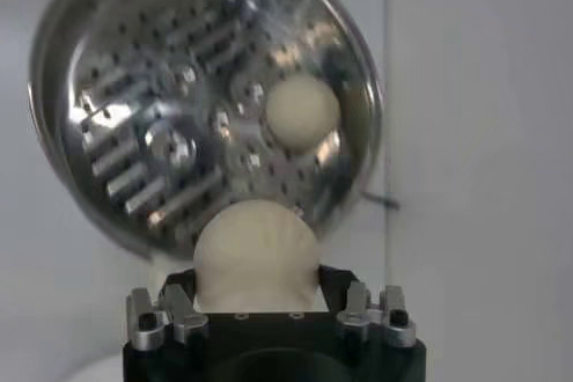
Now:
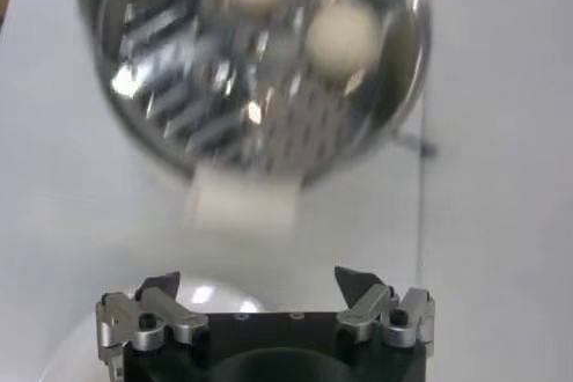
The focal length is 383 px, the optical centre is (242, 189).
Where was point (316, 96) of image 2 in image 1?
[277, 165]
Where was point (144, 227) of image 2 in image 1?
[110, 293]
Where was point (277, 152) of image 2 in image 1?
hidden
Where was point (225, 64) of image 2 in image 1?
[185, 139]
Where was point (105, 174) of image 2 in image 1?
[70, 239]
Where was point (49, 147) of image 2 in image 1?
[11, 214]
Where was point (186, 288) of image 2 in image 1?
hidden
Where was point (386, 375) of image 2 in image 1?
on the gripper
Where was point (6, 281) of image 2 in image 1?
out of view
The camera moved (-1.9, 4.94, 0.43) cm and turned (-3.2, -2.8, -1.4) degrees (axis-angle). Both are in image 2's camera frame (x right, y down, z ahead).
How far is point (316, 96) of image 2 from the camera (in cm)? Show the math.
In image 1: (277, 165)
Lens distortion: small
Without the rotation = (277, 165) rotated by (3.2, 2.8, 1.4) degrees = (297, 144)
Disparity in y = 144 − 96 = 48 px
Pixels from centre = 144 − 189 = -45 px
Depth = (focal length × move down − pixels from centre × move ahead) / disparity = (383 × 4.94 − (-45) × 0.43) / 48 = (1892.02 − (-19.35)) / 48 = 1911.37 / 48 = 39.8 cm
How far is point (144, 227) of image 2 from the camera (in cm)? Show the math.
In image 1: (110, 293)
Lens distortion: small
Without the rotation = (110, 293) rotated by (3.2, 2.8, 1.4) degrees = (130, 266)
Disparity in y = 266 − 227 = 39 px
Pixels from centre = 266 − 189 = 77 px
Depth = (focal length × move down − pixels from centre × move ahead) / disparity = (383 × 4.94 − 77 × 0.43) / 39 = (1892.02 − 33.11) / 39 = 1858.91 / 39 = 47.7 cm
